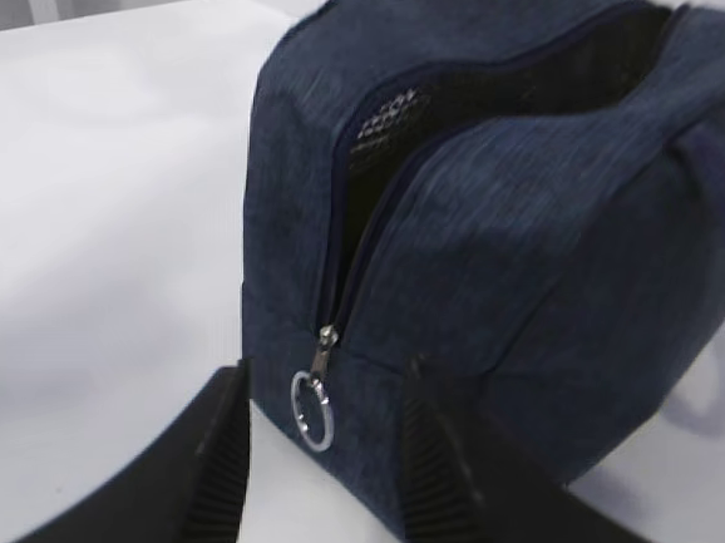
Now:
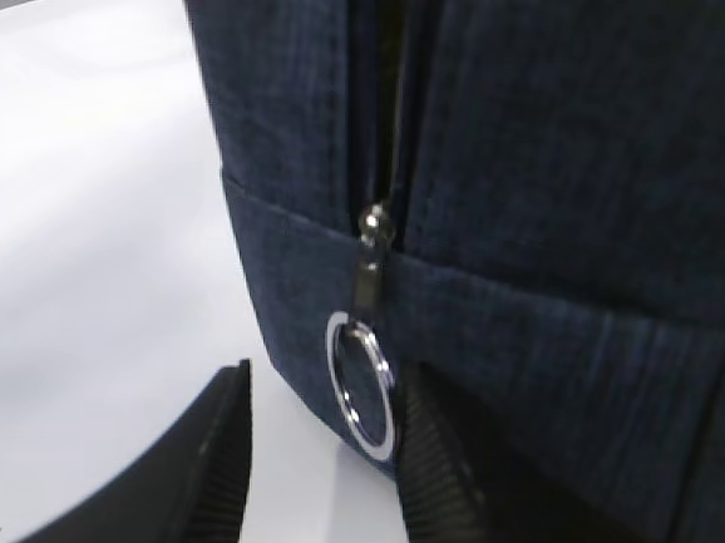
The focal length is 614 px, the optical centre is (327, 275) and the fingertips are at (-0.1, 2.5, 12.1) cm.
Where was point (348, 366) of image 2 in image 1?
[302, 399]
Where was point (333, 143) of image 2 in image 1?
[312, 293]
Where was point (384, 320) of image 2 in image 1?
[327, 378]
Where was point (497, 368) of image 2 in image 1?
[379, 407]
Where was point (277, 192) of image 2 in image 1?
[277, 308]
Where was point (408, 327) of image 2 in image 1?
[338, 383]
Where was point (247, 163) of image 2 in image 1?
[261, 290]
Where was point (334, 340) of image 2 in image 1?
[296, 385]
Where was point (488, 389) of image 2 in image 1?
[374, 416]
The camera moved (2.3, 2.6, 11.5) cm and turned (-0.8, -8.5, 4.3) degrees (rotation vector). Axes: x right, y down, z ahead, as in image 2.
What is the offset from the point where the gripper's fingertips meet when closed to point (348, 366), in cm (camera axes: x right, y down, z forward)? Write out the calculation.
In image 1: (302, 399)
Lens distortion: too large to triangulate
Depth ≈ 13.7 cm
Right of the camera = (x - centre x) × depth / focal length = (348 - 327) × 13.7 / 614 = 0.5 cm
Down from the camera = (y - centre y) × depth / focal length = (366 - 275) × 13.7 / 614 = 2.0 cm
From the fingertips = (right, down, depth) - fingertips = (0.5, 2.0, 13.7) - (-0.1, 2.5, 12.1) = (0.6, -0.5, 1.6) cm
Between the fingers? no
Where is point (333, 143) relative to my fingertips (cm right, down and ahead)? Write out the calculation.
In image 1: (312, 293)
Lens distortion: small
Corrected for the turn = (312, 293) rotated by (0.8, 8.5, -4.3) degrees = (404, 282)
Disparity in y = 282 - 143 = 139 px
Pixels from centre = 282 - 275 = 7 px
Depth = (focal length × move down - pixels from centre × move ahead) / disparity = (614 × 2.6 - 7 × 11.5) / 139 = (1596.4 - 80.5) / 139 = 1515.9 / 139 = 10.9 cm
Right of the camera = (x - centre x) × depth / focal length = (333 - 327) × 10.9 / 614 = 0.1 cm
Down from the camera = (y - centre y) × depth / focal length = (143 - 275) × 10.9 / 614 = -2.3 cm
From the fingertips = (right, down, depth) - fingertips = (0.1, -2.3, 10.9) - (-0.1, 2.5, 12.1) = (0.2, -4.8, -1.2) cm
Between the fingers? no
